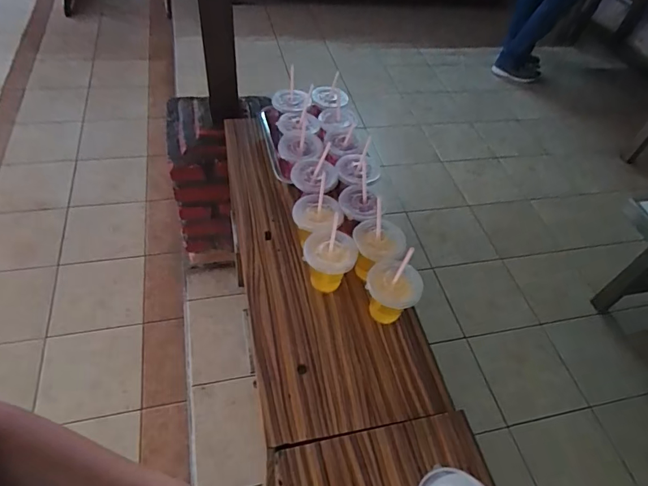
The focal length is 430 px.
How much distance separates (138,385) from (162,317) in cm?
23.0

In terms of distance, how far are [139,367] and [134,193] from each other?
29.28 inches

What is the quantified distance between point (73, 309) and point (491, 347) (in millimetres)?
1378

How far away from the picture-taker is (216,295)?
1.418 metres

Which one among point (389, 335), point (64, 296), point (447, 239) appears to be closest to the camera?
point (389, 335)

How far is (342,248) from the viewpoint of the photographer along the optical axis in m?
0.740

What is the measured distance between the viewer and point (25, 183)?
5.562ft

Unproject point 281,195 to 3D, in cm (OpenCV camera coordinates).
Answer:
(-9.0, -10.2, 92.7)

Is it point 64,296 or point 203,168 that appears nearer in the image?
point 203,168

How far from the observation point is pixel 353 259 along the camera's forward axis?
2.356 ft

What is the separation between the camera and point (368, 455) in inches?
24.15

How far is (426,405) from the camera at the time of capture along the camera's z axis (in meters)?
0.669

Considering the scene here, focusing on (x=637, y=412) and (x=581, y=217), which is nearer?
(x=637, y=412)

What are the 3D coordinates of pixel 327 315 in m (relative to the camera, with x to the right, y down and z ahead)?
(0.006, 0.129, 0.758)

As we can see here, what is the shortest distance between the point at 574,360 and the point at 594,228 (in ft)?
1.691

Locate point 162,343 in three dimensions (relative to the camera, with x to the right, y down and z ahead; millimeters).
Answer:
(-519, 325, 1377)

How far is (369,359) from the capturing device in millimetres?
713

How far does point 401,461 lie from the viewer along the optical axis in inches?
24.19

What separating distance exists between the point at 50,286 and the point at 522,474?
157.7 cm

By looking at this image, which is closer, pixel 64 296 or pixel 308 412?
pixel 308 412

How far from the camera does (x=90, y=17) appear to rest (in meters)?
2.321

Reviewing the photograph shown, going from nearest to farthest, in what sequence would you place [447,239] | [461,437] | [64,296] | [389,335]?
[461,437] → [389,335] → [64,296] → [447,239]

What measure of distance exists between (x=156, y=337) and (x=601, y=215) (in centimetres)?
158.1
